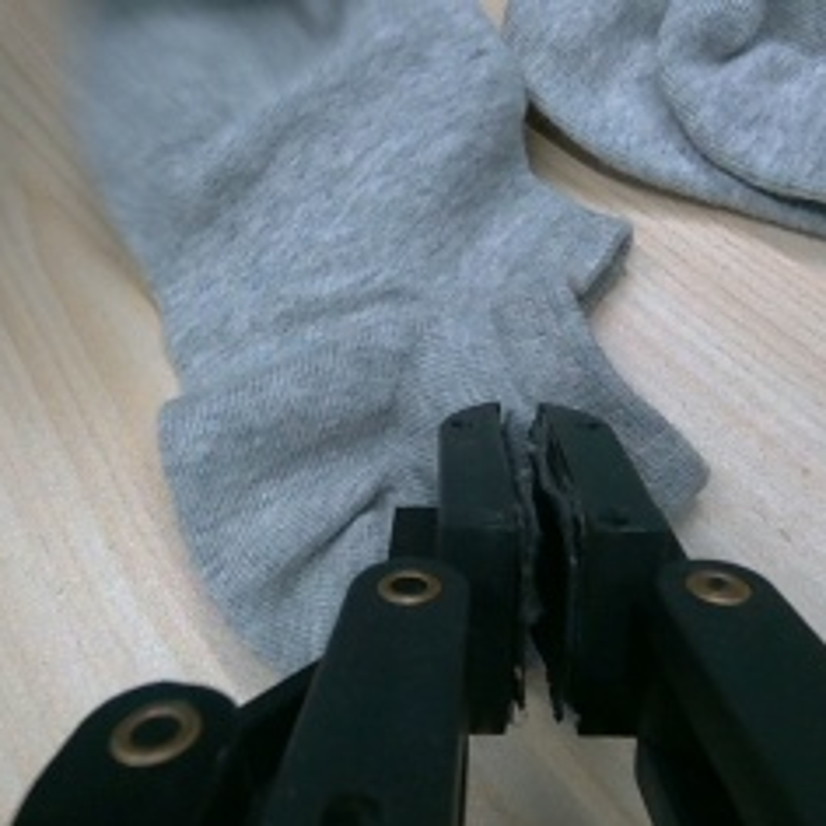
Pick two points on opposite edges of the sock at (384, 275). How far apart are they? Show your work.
Physical size ≈ 7.4 cm
Endpoints: (171, 344), (591, 210)
Size in the image = √((591 - 171)² + (344 - 210)²) = 441 px
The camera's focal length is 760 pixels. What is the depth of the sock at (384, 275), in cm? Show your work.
Depth = focal length · physical size / size in the image = 760 · 7.4 / 441 = 12.8 cm
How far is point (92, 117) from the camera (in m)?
0.162
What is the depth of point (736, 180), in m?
0.131
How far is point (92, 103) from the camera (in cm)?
16.4
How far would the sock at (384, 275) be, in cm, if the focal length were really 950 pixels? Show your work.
Depth = focal length · physical size / size in the image = 950 · 7.4 / 441 = 15.9 cm
